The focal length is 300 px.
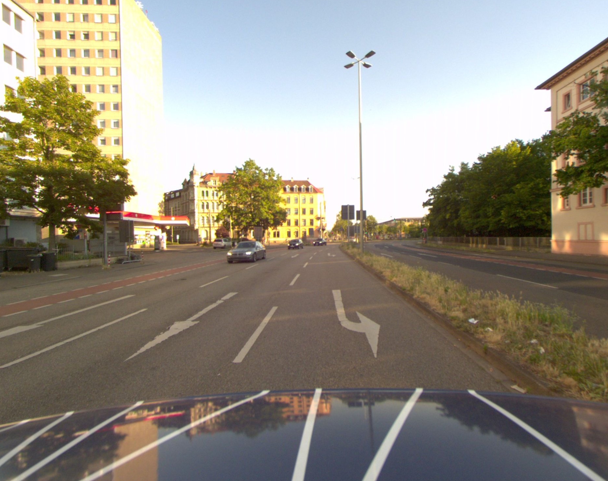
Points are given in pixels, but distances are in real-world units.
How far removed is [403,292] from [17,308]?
10574mm

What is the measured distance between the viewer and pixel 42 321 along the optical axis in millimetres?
7003

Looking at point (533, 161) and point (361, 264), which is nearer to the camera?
point (361, 264)

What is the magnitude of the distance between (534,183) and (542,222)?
386 cm

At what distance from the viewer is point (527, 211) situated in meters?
26.0

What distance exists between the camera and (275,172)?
58082 millimetres

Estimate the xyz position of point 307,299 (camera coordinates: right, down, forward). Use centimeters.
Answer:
(12, 158, 800)

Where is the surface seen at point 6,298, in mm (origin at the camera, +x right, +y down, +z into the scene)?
(-9974, 1958, 10601)

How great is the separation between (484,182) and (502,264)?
747 inches

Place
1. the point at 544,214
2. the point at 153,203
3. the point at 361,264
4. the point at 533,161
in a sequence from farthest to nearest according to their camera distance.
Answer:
the point at 153,203
the point at 533,161
the point at 544,214
the point at 361,264

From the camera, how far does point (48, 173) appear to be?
15.6 meters

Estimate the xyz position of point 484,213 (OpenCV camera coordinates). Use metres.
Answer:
(18.71, -2.79, 29.63)

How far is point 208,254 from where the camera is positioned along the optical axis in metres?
33.4

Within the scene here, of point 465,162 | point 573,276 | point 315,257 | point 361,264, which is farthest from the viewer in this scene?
point 465,162

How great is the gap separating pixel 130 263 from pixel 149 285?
12.5 m

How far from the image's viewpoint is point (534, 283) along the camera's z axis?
31.6 ft

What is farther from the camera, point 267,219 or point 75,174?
point 267,219

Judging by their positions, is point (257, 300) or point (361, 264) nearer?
point (257, 300)

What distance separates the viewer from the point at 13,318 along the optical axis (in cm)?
740

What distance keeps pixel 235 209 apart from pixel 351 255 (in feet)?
128

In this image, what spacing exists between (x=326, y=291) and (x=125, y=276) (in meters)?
11.9

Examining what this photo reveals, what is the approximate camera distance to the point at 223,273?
597 inches

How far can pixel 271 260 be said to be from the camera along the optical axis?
71.2 ft
